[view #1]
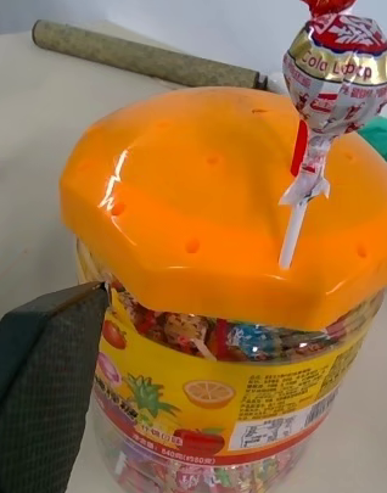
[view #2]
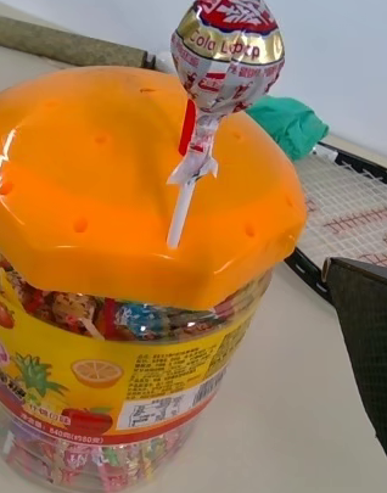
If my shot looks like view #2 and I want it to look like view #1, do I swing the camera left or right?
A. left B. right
A.
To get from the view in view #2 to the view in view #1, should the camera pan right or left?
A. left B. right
A.
